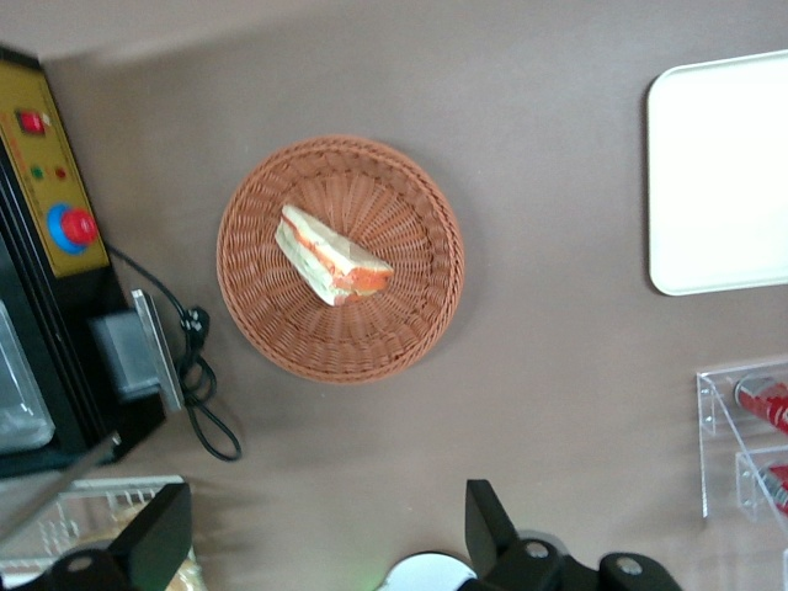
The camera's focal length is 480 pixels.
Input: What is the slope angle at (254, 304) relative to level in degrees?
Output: 43
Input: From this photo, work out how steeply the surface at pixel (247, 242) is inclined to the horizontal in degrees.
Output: 41
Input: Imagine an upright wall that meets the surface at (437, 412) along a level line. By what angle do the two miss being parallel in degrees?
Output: 90
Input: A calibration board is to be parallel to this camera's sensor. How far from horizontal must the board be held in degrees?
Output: 11
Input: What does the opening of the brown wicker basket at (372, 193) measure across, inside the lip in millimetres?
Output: 267
